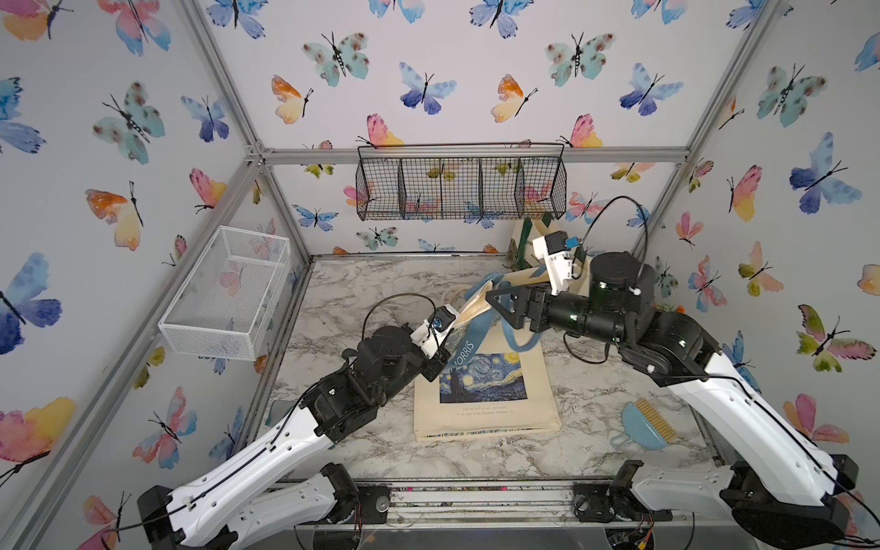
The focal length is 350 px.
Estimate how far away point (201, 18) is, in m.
0.722
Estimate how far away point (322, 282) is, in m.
1.169
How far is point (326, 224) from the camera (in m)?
1.167
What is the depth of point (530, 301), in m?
0.494
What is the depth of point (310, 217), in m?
1.140
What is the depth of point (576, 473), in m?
0.802
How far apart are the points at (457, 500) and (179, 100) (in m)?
1.041
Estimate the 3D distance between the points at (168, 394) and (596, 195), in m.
1.217
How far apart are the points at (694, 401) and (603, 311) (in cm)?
14.7
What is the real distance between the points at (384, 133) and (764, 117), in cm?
88.1
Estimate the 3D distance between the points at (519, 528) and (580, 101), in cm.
101.1
